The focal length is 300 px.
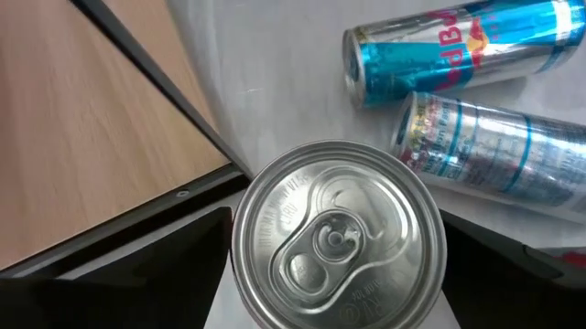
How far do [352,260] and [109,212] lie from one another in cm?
14.6

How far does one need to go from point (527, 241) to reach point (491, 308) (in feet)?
0.483

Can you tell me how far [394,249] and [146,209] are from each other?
148 millimetres

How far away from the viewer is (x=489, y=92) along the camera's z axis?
0.212 metres

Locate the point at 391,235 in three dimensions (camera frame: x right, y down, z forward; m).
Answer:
(0.024, 0.017, 0.075)

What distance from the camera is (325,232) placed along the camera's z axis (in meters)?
0.076

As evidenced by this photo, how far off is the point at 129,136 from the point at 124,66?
5.2 cm

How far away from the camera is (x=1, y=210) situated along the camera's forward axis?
167 millimetres

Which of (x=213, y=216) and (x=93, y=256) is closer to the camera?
(x=213, y=216)

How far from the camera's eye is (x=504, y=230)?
0.609ft

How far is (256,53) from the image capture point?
23.9 centimetres

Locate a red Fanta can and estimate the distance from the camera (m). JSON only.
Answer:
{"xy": [337, 242], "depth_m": 0.075}

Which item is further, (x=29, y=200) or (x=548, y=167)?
(x=29, y=200)

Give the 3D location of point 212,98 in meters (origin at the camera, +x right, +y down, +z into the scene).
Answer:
(-0.065, -0.054, 0.231)

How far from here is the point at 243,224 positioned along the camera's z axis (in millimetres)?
77

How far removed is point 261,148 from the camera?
0.706 feet

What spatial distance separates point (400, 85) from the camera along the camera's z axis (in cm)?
17.7

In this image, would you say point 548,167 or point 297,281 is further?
point 548,167
